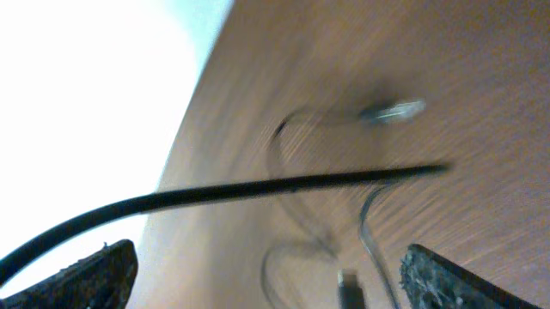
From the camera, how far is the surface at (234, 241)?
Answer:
0.295 m.
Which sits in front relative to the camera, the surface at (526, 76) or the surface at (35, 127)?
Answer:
The surface at (526, 76).
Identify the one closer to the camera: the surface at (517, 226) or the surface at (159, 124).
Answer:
The surface at (517, 226).
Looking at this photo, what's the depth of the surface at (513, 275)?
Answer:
0.142 m.
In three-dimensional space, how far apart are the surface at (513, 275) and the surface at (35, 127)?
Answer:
0.361 m.
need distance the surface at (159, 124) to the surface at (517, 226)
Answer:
0.327 m.
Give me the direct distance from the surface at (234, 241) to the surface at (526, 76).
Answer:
0.264 m.
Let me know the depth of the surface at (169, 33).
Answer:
0.248 m.
